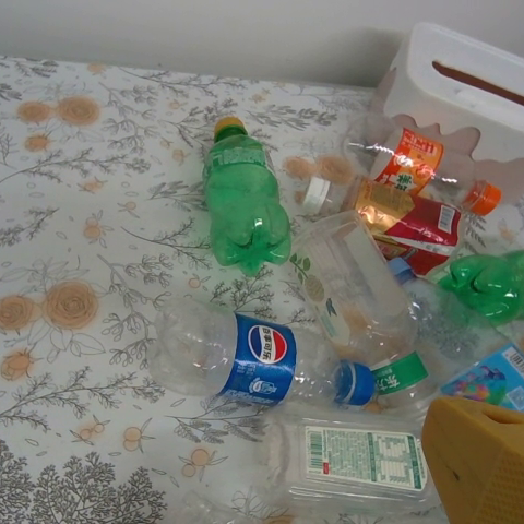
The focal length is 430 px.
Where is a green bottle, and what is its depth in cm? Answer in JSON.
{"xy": [245, 202], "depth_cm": 32.2}
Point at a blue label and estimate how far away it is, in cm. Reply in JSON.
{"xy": [259, 362], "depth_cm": 26.6}
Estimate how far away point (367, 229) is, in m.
0.337
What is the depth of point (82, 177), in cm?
37.9
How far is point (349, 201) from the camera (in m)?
0.363
